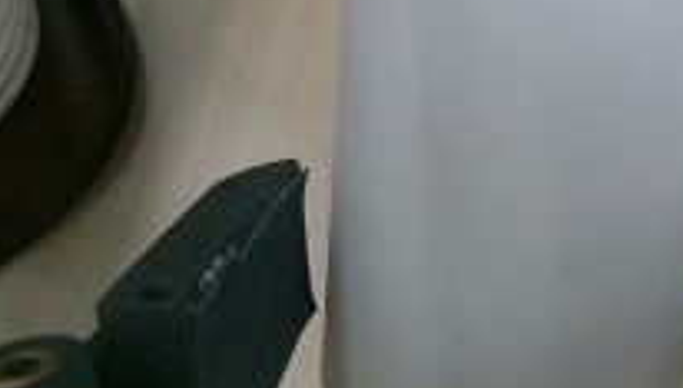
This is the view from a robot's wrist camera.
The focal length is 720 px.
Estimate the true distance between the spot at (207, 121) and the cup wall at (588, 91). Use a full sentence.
Measured in 3D, the distance from the spot at (207, 121) to the cup wall at (588, 91) is 12.7 centimeters.
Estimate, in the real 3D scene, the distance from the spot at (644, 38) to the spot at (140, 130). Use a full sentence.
A string stretched from the spot at (644, 38) to the spot at (140, 130) would measure 13.9 centimeters.
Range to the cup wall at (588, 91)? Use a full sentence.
Relative to the camera, the cup wall at (588, 91) sits at a depth of 7.1 centimeters.
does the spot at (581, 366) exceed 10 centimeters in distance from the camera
Nope
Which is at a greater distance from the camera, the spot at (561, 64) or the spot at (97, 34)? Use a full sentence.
In this photo, of the spot at (561, 64) and the spot at (97, 34), the more distant one is the spot at (97, 34).
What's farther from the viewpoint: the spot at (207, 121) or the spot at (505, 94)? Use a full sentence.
Of the spot at (207, 121) and the spot at (505, 94), the camera is farther from the spot at (207, 121).
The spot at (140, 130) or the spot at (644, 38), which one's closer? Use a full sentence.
Of the spot at (140, 130) and the spot at (644, 38), the one nearer the lens is the spot at (644, 38).
